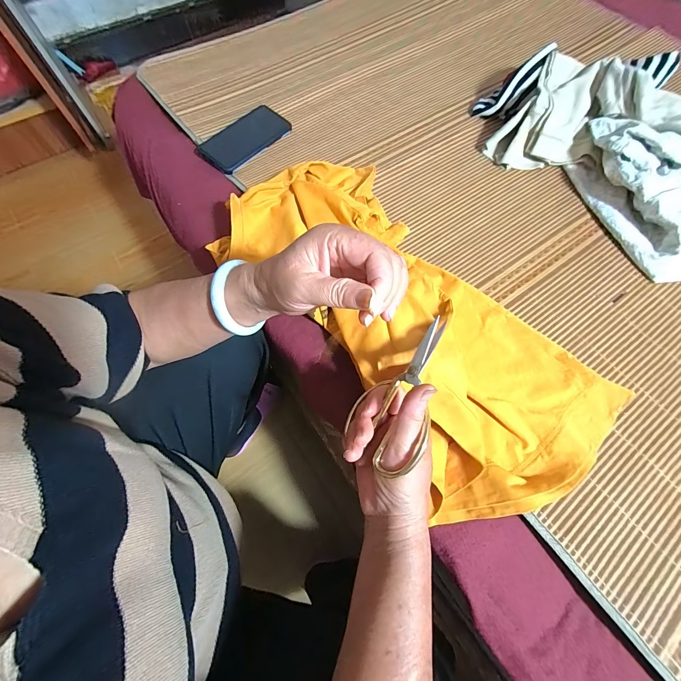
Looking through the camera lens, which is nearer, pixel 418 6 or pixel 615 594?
pixel 615 594

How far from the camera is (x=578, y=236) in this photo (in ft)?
1.537

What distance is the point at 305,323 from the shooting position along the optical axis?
1.354 feet

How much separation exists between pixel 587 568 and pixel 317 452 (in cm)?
54.9

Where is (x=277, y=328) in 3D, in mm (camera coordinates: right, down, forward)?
(-85, -17, 413)

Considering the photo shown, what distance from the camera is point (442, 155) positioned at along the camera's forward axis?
1.804ft

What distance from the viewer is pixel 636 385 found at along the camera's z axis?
14.85 inches

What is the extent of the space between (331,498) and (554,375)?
53.9cm

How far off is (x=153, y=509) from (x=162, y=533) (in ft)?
0.067

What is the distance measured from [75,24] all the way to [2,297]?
2.017 metres

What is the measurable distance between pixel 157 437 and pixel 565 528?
1.579 ft

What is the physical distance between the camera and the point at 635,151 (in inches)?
17.76

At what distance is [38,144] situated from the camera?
45.22 inches

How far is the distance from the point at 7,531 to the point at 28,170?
1.573 metres

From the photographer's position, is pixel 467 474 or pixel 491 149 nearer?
pixel 467 474

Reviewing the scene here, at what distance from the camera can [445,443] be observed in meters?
0.326

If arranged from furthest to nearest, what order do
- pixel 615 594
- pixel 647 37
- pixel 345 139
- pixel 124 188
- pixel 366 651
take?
pixel 124 188 > pixel 647 37 > pixel 345 139 > pixel 615 594 > pixel 366 651

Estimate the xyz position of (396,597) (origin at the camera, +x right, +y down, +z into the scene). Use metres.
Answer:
(0.041, 0.188, 0.226)

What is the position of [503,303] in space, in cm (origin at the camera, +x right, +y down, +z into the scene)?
(22.1, -5.1, 42.1)

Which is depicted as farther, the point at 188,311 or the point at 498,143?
the point at 498,143

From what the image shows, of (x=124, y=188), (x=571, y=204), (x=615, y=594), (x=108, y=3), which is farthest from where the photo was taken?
(x=108, y=3)

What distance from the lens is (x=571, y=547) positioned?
0.985ft

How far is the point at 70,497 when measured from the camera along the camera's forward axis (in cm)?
20.7
